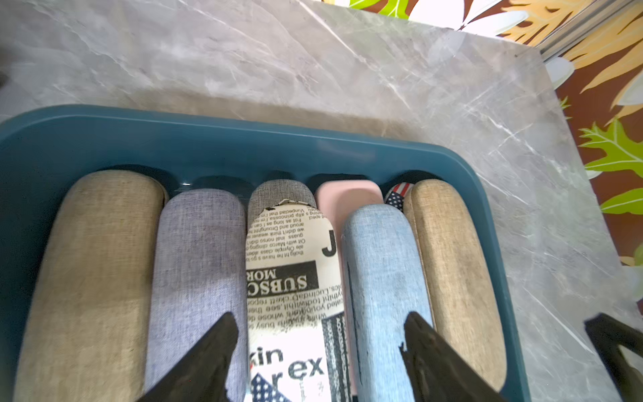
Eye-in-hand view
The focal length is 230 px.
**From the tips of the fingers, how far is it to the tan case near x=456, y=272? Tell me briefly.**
I estimate 13.4 centimetres.

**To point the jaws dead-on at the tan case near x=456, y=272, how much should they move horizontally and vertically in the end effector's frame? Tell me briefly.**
Go 10.7 centimetres right and 4.0 centimetres down.

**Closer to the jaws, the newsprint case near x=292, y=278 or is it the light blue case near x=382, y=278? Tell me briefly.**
Looks like the newsprint case.

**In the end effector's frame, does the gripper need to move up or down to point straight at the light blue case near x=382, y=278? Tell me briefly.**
Move the gripper down.

